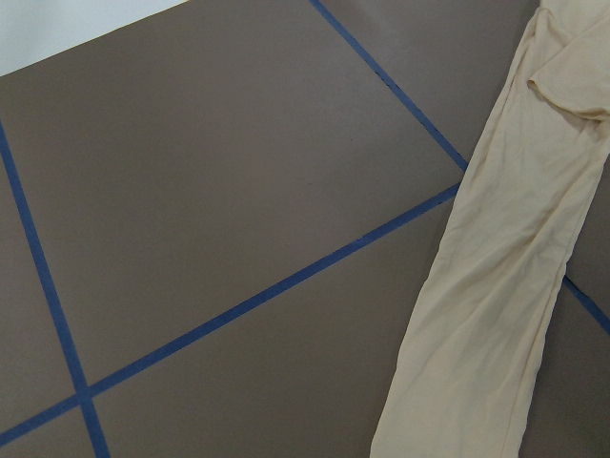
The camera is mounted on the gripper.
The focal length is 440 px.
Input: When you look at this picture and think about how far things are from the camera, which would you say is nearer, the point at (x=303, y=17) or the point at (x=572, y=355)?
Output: the point at (x=572, y=355)
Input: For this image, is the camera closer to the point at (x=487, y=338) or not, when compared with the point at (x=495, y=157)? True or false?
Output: true
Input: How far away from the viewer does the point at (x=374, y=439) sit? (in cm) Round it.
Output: 34 cm
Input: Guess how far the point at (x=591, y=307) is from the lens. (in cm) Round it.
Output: 38 cm
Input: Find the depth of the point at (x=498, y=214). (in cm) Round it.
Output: 42 cm
